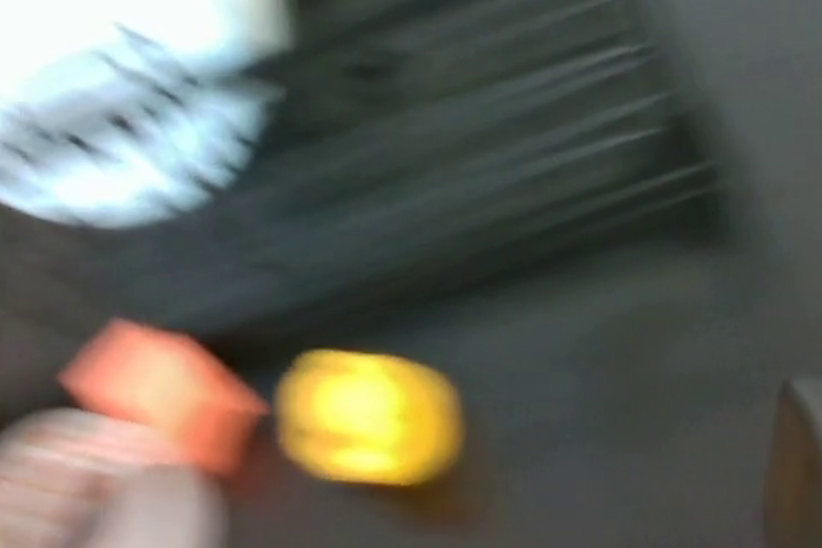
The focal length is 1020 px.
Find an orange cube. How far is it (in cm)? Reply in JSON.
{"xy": [139, 374], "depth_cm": 43.7}
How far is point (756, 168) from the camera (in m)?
0.423
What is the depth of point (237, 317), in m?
0.465
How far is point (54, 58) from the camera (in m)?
0.518
